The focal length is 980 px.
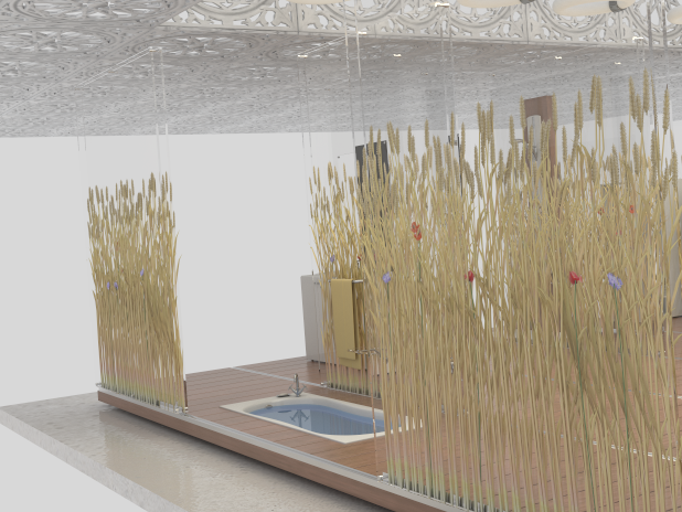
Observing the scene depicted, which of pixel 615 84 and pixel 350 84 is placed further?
pixel 350 84

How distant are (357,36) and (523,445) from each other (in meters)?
2.04

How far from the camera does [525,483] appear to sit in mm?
3903

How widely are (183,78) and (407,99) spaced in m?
5.62

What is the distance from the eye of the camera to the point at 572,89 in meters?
3.52

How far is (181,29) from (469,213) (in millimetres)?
3912

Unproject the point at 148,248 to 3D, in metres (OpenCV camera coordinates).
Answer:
(-1.41, -0.05, 7.15)

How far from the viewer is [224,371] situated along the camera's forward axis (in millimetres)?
8884

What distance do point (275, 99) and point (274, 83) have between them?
1372mm

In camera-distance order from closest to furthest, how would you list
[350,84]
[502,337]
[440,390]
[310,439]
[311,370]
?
[502,337] < [440,390] < [350,84] < [310,439] < [311,370]

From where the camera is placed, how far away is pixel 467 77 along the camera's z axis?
4.00 m

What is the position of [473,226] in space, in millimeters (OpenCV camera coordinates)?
(546, -121, 4040)

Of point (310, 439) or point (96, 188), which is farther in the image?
point (96, 188)

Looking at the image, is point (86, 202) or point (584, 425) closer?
point (584, 425)

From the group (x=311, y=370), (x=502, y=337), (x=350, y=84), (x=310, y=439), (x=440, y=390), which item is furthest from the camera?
(x=311, y=370)

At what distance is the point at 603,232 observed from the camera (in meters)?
3.46

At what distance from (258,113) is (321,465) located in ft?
27.2

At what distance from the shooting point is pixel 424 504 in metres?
4.52

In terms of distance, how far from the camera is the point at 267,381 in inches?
321

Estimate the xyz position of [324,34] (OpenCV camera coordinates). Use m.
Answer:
(-0.13, -1.80, 7.90)

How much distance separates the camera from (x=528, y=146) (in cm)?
373

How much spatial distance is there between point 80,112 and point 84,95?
19 centimetres

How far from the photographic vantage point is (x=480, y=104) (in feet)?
12.9
